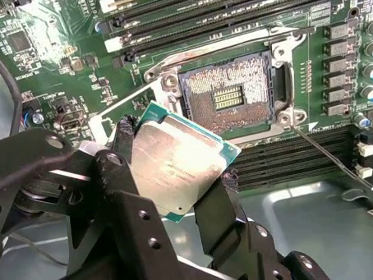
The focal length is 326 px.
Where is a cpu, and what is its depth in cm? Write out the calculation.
Position in the image: (175, 161)
Edges: (135, 121), (208, 188)
Apparent span = sqrt((208 - 135)**2 + (188 - 121)**2) = 99 px
Real span ~ 4.5 cm
Distance from the camera = focal length * real span / apparent span = 326 * 4.5 / 99 = 14.8 cm
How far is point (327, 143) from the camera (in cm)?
24.0
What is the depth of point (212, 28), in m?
0.195
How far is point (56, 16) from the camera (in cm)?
19.5
